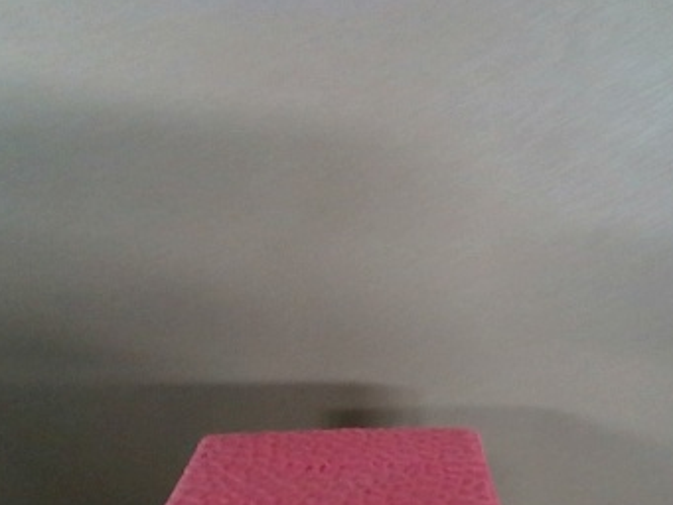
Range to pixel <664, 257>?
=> Roughly 19.3 centimeters.
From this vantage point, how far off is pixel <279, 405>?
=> 20.8 centimeters from the camera.
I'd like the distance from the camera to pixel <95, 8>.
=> Roughly 19.8 centimeters.
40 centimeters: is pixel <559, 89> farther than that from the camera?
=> nope
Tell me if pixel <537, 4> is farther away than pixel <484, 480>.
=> yep
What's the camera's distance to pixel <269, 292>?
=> Close to 20.4 centimeters.
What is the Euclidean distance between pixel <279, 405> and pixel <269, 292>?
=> roughly 3.1 centimeters
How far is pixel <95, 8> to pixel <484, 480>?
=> About 14.6 centimeters apart.
